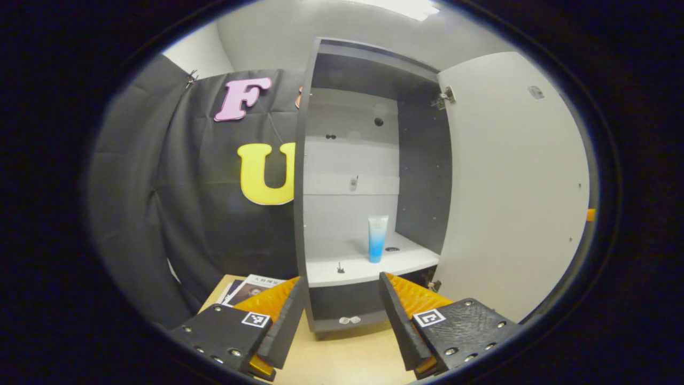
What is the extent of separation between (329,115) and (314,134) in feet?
0.366

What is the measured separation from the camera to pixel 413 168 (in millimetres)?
585

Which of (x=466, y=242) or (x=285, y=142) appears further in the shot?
(x=285, y=142)

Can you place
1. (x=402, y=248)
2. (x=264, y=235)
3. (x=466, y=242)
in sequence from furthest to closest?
(x=264, y=235)
(x=402, y=248)
(x=466, y=242)

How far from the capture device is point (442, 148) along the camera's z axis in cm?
43.3

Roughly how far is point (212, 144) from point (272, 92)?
1.655 feet

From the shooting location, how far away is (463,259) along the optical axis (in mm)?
338

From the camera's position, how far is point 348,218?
66.9 centimetres

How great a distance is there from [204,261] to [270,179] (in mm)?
736

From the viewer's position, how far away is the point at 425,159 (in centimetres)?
51.3

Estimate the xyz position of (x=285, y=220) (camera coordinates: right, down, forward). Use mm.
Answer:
(-296, 147, 852)

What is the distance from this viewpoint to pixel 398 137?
679mm

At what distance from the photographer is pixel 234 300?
0.442m

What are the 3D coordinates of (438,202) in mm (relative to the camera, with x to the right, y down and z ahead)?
(300, 25, 465)

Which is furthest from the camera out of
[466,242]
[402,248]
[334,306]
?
[402,248]

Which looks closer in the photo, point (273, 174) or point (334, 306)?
point (334, 306)

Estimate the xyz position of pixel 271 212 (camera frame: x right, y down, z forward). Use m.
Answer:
(-0.365, 0.098, 0.829)

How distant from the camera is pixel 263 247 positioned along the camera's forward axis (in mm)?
834

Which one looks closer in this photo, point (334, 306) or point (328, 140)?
point (334, 306)

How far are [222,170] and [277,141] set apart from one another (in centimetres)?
35.0

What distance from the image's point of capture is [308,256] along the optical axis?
467 mm

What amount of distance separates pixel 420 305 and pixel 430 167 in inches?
19.95

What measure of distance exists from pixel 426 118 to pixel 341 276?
60.8 cm
